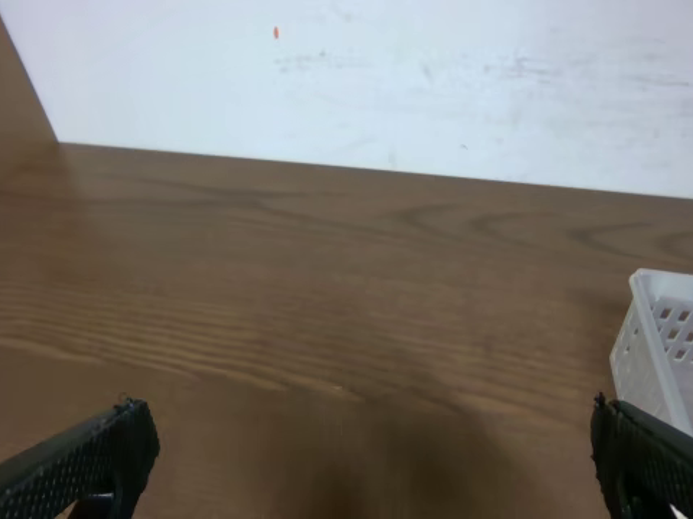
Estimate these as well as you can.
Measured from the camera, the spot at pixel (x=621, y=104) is 0.506m away.
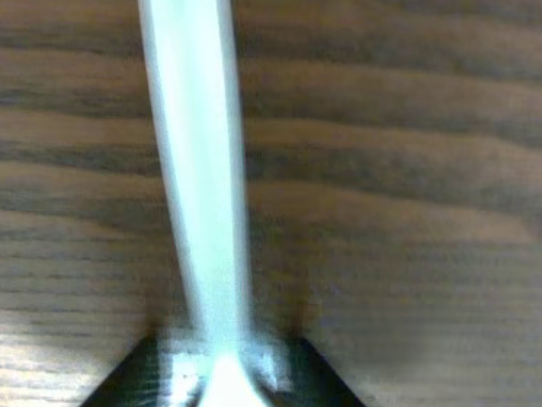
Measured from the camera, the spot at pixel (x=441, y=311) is 0.099m away.
